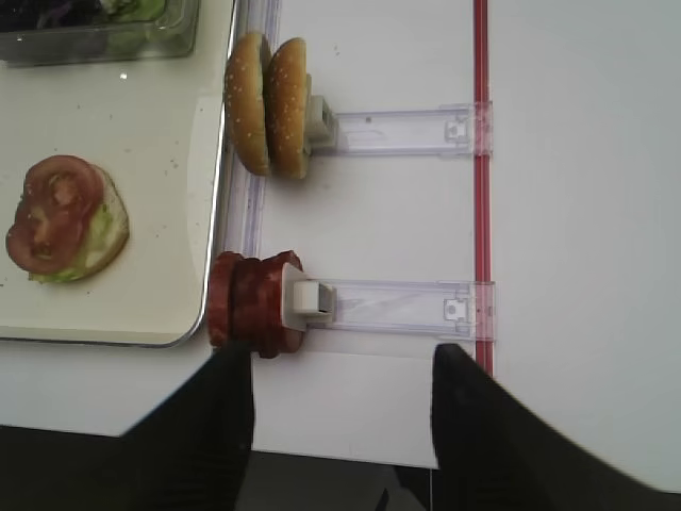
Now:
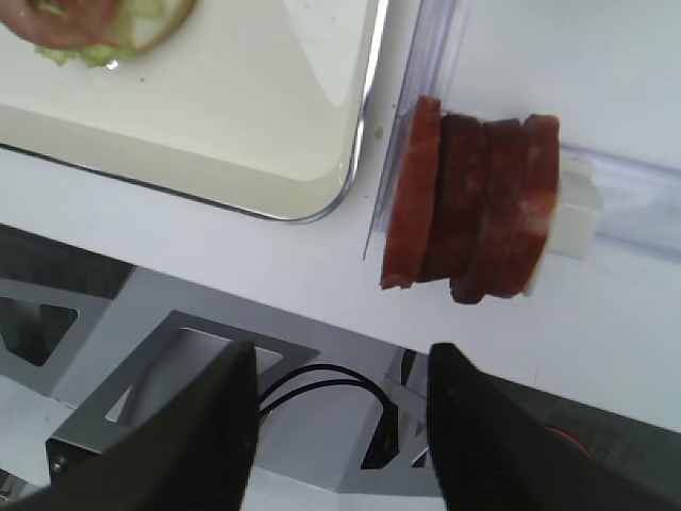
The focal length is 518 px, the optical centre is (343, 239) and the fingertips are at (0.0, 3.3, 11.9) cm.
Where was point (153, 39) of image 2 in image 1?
[97, 263]
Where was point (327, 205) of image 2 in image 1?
[191, 328]
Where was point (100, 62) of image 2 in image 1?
[66, 278]
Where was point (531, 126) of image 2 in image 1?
[278, 256]
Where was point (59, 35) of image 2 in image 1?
[44, 266]
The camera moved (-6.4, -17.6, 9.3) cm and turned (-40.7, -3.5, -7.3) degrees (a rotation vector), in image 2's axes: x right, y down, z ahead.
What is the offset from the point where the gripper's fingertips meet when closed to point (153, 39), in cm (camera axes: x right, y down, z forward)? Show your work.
Same point in image 1: (97, 263)
Lens distortion: small
Corrected for the turn = (97, 263) rotated by (40.7, 3.5, 7.3) degrees = (98, -203)
Parallax in y = -203 - 39 = -242 px
Pixels from centre = -203 - 239 = -442 px
Depth = (focal length · move down - pixels from centre · move ahead) / parallax = (518 · (-17.6) - (-442) · 9.3) / (-242) = (-9116.8 - (-4110.6)) / (-242) = -5006.2 / (-242) = 20.7 cm
Right of the camera = (x - centre x) · depth / focal length = (153 - 343) · 20.7 / 518 = -7.6 cm
Down from the camera = (y - centre y) · depth / focal length = (39 - 239) · 20.7 / 518 = -8.0 cm
From the fingertips = (right, down, depth) - fingertips = (-7.6, -8.0, 20.7) - (0.0, 3.3, 11.9) = (-7.6, -11.3, 8.8) cm
Between the fingers? no
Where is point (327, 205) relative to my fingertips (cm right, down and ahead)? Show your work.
Same point in image 1: (191, 328)
Lens distortion: small
Corrected for the turn = (191, 328) rotated by (40.7, 3.5, 7.3) degrees = (220, -92)
Parallax in y = -92 - 205 = -297 px
Pixels from centre = -92 - 239 = -331 px
Depth = (focal length · move down - pixels from centre · move ahead) / parallax = (518 · (-17.6) - (-331) · 9.3) / (-297) = (-9116.8 - (-3078.3)) / (-297) = -6038.5 / (-297) = 20.3 cm
Right of the camera = (x - centre x) · depth / focal length = (327 - 343) · 20.3 / 518 = -0.6 cm
Down from the camera = (y - centre y) · depth / focal length = (205 - 239) · 20.3 / 518 = -1.3 cm
From the fingertips = (right, down, depth) - fingertips = (-0.6, -1.3, 20.3) - (0.0, 3.3, 11.9) = (-0.6, -4.6, 8.4) cm
Between the fingers? no
